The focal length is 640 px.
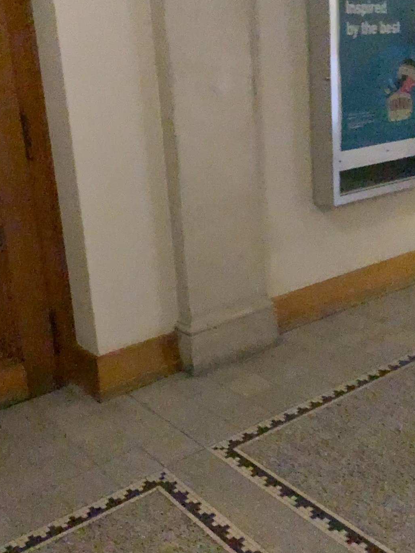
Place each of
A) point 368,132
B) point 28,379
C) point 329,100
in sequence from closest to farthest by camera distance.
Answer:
point 28,379 → point 329,100 → point 368,132

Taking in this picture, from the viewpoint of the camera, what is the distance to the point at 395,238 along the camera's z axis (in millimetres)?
4426

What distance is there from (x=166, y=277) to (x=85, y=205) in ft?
2.02

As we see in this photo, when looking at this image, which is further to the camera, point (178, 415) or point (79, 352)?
point (79, 352)

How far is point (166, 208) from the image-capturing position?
10.7 ft

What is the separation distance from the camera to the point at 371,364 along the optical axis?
11.0 ft

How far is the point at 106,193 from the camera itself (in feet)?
9.96

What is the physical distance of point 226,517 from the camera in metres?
2.31

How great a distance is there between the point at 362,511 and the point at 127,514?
830mm

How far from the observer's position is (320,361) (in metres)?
3.45

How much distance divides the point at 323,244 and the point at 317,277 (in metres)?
0.21

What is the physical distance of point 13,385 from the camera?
3.22 meters

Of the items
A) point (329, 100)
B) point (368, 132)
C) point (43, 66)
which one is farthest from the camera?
point (368, 132)

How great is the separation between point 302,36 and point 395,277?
180 cm

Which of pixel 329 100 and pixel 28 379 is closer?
pixel 28 379

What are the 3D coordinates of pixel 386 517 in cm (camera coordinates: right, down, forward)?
(61, 82, 225)

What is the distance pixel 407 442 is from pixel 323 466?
1.28 ft

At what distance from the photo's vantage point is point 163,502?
2.41m

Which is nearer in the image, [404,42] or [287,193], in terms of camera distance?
[287,193]

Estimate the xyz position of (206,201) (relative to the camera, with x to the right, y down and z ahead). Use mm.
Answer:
(-7, -382, 3257)

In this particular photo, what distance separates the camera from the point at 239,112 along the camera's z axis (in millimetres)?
3287

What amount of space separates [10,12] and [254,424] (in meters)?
2.18

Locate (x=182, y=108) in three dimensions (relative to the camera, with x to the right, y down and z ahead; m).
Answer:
(-0.12, -0.82, 3.07)
